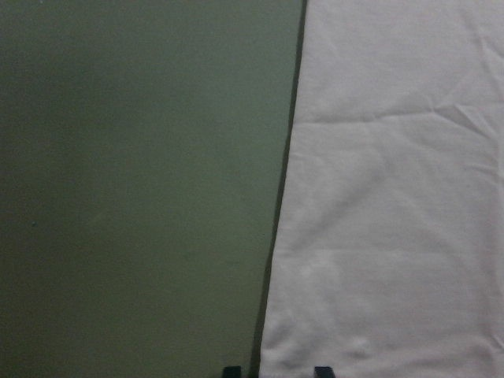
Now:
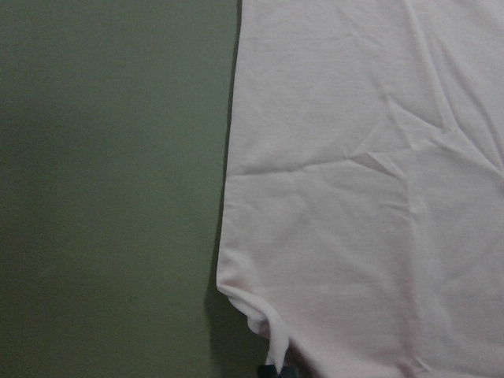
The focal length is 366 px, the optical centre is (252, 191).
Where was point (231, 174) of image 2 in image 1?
[300, 121]
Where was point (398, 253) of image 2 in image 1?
[482, 221]
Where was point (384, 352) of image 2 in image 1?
[459, 329]
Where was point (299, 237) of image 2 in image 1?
[372, 197]
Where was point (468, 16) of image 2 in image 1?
out of view
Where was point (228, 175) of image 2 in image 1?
[296, 122]
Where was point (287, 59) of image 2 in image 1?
out of view
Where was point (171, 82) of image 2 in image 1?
[234, 10]
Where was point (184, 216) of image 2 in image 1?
[245, 165]
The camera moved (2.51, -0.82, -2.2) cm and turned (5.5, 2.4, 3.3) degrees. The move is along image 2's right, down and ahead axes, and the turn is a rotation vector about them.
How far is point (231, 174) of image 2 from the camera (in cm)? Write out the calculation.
Match in image 1: (300, 121)
Lens distortion: small
Corrected for the turn = (300, 121) rotated by (-5.5, -2.4, -3.3) degrees = (281, 155)
Shift in x = 281 − 231 = 50 px
Pixels from centre = 281 − 252 = 29 px
Depth = (focal length × move right − pixels from centre × move ahead) / shift = (366 × 2.51 − 29 × (-2.2)) / 50 = (918.66 − (-63.8)) / 50 = 982.46 / 50 = 19.6 cm
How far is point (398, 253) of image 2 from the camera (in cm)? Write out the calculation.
Match in image 1: (482, 221)
Lens distortion: small
Corrected for the turn = (482, 221) rotated by (-5.5, -2.4, -3.3) degrees = (466, 243)
Shift in x = 466 − 398 = 68 px
Pixels from centre = 466 − 252 = 214 px
Depth = (focal length × move right − pixels from centre × move ahead) / shift = (366 × 2.51 − 214 × (-2.2)) / 68 = (918.66 − (-470.8)) / 68 = 1389.46 / 68 = 20.4 cm
